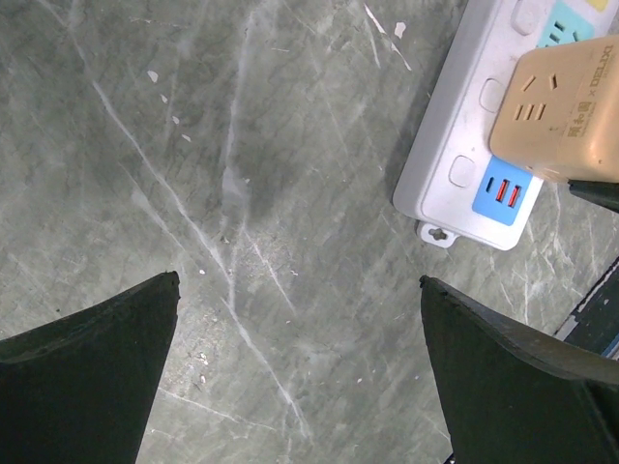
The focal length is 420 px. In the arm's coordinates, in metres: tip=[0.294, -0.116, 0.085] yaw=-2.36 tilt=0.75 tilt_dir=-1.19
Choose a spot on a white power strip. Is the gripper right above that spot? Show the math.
White power strip: pixel (468, 195)
Spot straight below the gripper: (253, 238)
Offset right in the picture ≈ 0.111 m
Offset up in the picture ≈ 0.022 m
Picture right, in the arm's axes = (cos(yaw), sin(yaw)) = (cos(-2.36), sin(-2.36)) = (-0.710, -0.704)
Picture up, in the arm's axes = (-sin(yaw), cos(yaw)) = (0.704, -0.710)
Move = offset right * picture right + offset up * picture up = 0.111 * (-0.710, -0.704) + 0.022 * (0.704, -0.710) = (-0.063, -0.094) m
New position = tip + move = (0.294, -0.116) + (-0.063, -0.094) = (0.231, -0.210) m
Distance to move = sqrt((-0.063)^2 + (-0.094)^2) = 0.113 m
Lined up (within 0.02 m)? 0.113 >= 0.02, so no
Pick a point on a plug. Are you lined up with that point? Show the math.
Plug: pixel (602, 92)
Spot straight below the gripper: (253, 238)
Offset right in the picture ≈ 0.125 m
Offset up in the picture ≈ 0.070 m
Picture right, in the arm's axes = (cos(yaw), sin(yaw)) = (cos(-2.36), sin(-2.36)) = (-0.710, -0.704)
Picture up, in the arm's axes = (-sin(yaw), cos(yaw)) = (0.704, -0.710)
Move = offset right * picture right + offset up * picture up = 0.125 * (-0.710, -0.704) + 0.070 * (0.704, -0.710) = (-0.039, -0.138) m
New position = tip + move = (0.294, -0.116) + (-0.039, -0.138) = (0.255, -0.254) m
Distance to move = sqrt((-0.039)^2 + (-0.138)^2) = 0.143 m
Lined up (within 0.02 m)? 0.143 >= 0.02, so no
